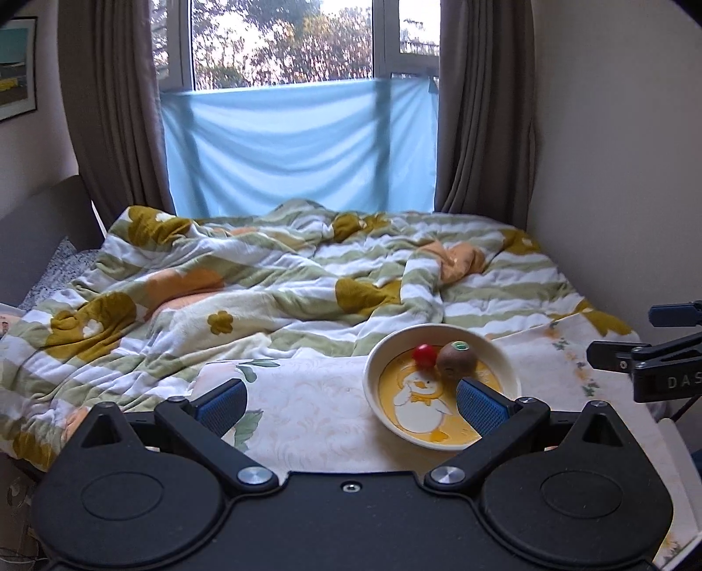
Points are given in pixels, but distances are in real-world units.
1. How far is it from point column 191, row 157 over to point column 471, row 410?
Around 1588 mm.
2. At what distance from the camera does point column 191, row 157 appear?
Around 1283 mm.
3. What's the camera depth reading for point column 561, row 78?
Around 815 mm.
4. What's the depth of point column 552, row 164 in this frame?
Around 1045 mm.
